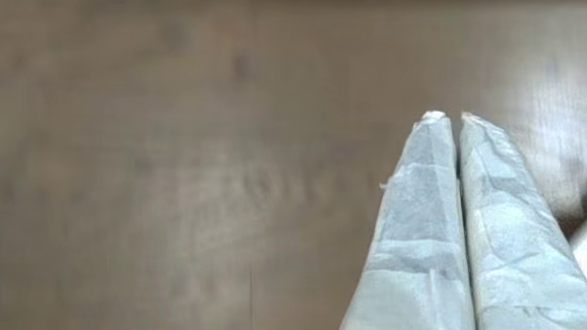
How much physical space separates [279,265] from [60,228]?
0.962 ft

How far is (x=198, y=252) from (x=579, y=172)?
49.7 centimetres

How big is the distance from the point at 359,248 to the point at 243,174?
0.583ft

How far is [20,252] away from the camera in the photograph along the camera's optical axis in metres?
0.921

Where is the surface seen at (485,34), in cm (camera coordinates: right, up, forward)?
(25.2, 17.2, 84.5)

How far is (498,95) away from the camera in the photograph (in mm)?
830

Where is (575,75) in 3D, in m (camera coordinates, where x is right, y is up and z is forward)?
(0.365, 0.116, 0.818)

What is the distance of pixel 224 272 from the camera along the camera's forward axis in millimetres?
864

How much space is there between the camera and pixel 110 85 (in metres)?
0.930

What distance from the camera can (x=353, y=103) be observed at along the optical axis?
86.2cm

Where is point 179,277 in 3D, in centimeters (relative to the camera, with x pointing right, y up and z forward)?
(-14.2, -14.5, 87.5)

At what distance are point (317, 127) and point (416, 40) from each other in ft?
0.571

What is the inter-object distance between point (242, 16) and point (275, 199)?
0.251 m

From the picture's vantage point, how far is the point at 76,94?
93.7 cm

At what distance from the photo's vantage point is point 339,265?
836mm

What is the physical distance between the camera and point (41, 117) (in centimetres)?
94.1

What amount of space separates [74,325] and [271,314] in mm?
255

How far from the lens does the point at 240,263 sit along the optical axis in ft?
2.826
